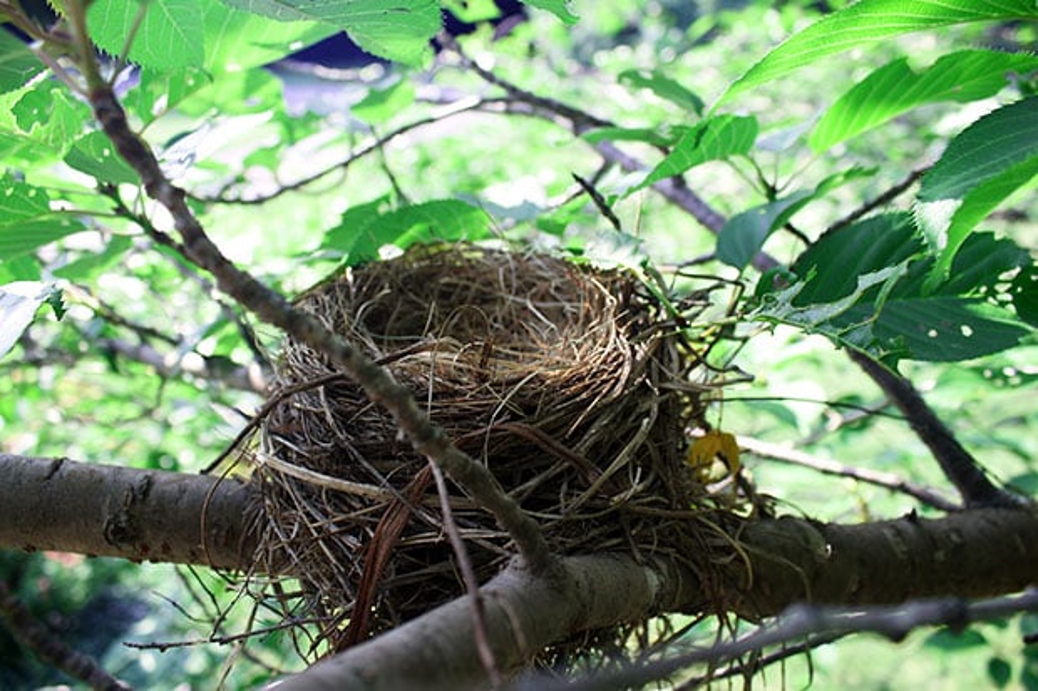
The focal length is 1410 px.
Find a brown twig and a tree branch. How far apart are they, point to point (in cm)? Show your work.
Brown twig: pixel (847, 472), depth ~ 46.3 cm
Tree branch: pixel (938, 439), depth ~ 42.9 cm
Gap across the image ~ 2.4 cm
Depth gap = 46.3 - 42.9 = 3.4 cm
Distance = sqrt(gap across the image**2 + depth gap**2) = sqrt(2.4**2 + 3.4**2) = 4.2 cm
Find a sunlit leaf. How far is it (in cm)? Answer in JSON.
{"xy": [903, 298], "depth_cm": 39.1}
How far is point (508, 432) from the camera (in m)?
0.35
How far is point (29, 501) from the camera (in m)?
0.36
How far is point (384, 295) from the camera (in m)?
0.44
